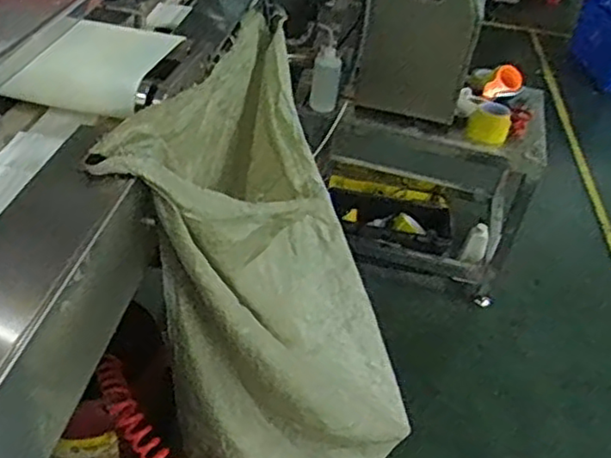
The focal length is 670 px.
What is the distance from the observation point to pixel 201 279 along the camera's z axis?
0.814 metres

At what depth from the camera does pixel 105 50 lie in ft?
2.908

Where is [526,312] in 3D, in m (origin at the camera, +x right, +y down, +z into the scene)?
(0.628, 0.239, 1.946)

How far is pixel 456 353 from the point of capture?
6.600ft

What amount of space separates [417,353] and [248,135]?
1.094 meters

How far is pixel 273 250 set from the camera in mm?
1295

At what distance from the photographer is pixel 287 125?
1.189m

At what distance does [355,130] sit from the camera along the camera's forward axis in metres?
1.814

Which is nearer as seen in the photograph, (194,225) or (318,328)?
(194,225)

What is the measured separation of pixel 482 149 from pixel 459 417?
660 mm

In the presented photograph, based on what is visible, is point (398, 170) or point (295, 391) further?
point (398, 170)

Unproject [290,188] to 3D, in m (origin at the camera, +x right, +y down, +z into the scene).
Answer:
(-0.026, -0.067, 1.137)

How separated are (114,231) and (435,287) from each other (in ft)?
4.468

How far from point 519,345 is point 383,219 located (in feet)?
1.766

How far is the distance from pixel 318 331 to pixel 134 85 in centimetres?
67.2

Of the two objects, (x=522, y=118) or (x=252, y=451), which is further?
(x=522, y=118)

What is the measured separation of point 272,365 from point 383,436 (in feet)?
1.429

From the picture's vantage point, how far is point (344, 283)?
1.390m

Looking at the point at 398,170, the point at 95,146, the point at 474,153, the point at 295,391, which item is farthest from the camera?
the point at 398,170

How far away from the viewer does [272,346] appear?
97.2cm

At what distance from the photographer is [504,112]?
1712mm

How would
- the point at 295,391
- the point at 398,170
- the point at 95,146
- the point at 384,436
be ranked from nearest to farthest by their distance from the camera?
1. the point at 95,146
2. the point at 295,391
3. the point at 384,436
4. the point at 398,170

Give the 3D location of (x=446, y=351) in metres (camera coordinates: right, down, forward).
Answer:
(0.420, 0.369, 2.017)
